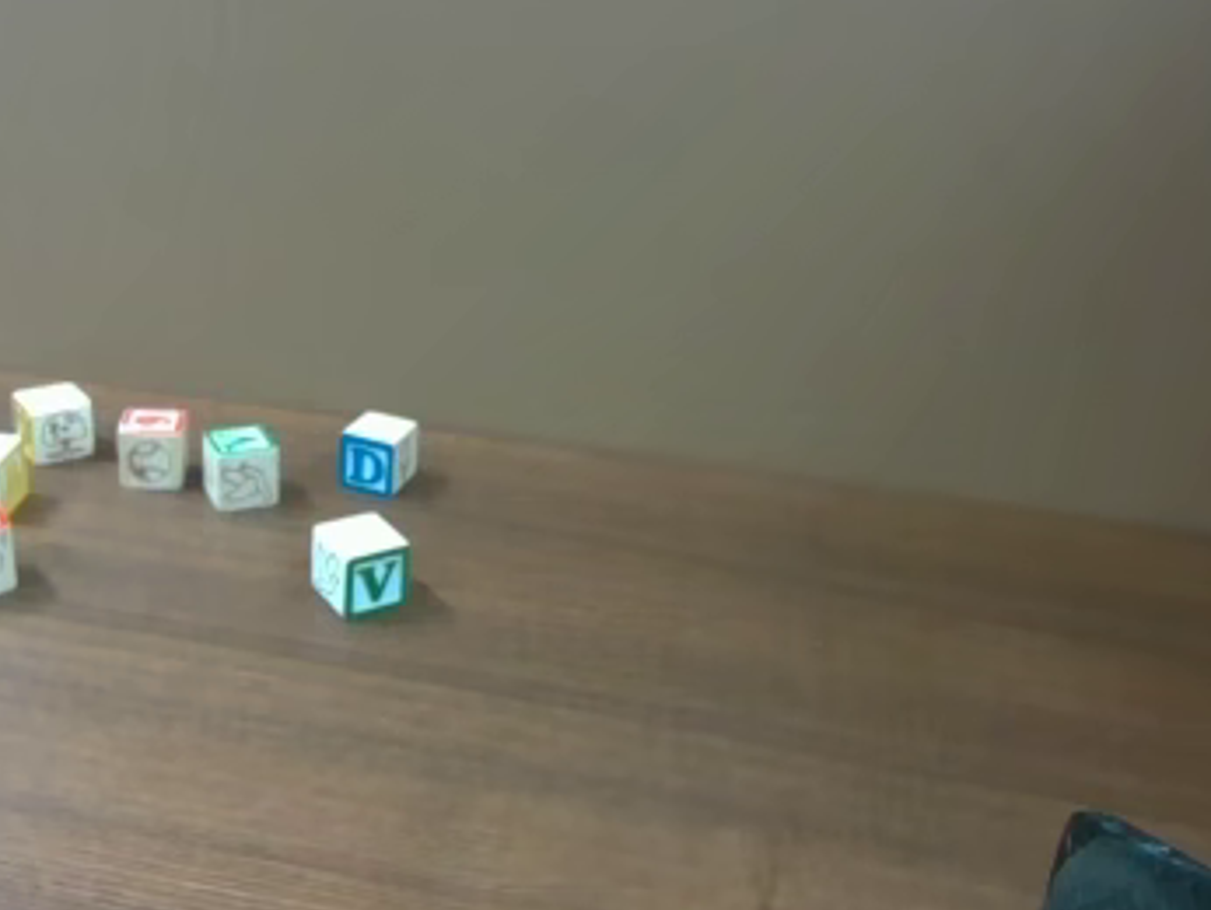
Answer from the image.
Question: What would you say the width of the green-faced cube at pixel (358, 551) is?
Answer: Roughly 1.6 in

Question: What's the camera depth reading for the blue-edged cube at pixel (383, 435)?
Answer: Roughly 21.7 in

